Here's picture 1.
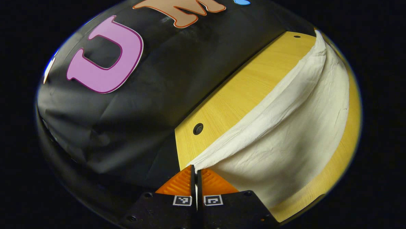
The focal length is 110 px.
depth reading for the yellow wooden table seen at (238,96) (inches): 15
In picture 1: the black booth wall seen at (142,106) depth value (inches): 14
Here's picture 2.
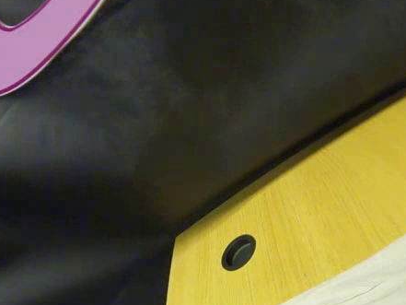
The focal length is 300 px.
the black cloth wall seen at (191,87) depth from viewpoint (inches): 13
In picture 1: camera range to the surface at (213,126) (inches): 15
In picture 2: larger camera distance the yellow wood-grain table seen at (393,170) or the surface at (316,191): surface at (316,191)
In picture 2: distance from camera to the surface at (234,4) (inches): 11
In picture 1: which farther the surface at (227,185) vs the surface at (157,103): surface at (157,103)
